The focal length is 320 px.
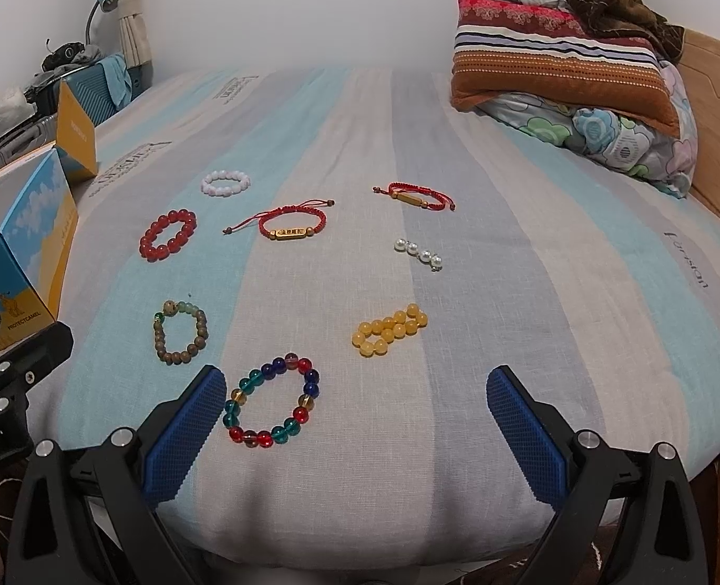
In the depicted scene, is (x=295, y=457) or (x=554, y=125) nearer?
(x=295, y=457)

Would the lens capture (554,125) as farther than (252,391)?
Yes

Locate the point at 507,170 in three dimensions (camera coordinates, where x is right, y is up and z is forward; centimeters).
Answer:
(25.5, 20.9, 48.8)

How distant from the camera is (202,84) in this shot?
0.905 metres

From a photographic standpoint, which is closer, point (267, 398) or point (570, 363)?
point (267, 398)

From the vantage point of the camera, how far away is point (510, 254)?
31.3 cm

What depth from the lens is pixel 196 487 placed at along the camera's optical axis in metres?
0.153

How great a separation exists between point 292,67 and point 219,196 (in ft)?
3.279

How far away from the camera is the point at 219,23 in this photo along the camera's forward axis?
2.835 feet

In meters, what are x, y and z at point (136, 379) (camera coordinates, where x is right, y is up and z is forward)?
(-0.170, -0.068, 0.198)

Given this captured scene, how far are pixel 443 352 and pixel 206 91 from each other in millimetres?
1132

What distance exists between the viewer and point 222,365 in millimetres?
214

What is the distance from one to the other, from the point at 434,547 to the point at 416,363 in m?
0.128

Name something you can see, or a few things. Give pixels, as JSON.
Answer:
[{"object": "open blue-and-yellow box", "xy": [19, 275]}, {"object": "multicoloured glass bead bracelet", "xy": [274, 401]}, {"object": "red bead bracelet", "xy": [168, 234]}, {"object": "pearl strand", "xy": [413, 250]}, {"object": "pale pink bead bracelet", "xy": [226, 183]}, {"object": "yellow bead bracelet", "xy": [389, 331]}]

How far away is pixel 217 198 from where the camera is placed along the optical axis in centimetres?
37.0

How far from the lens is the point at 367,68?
39.76 inches

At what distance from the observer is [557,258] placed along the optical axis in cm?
31.4

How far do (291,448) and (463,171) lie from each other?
451 mm
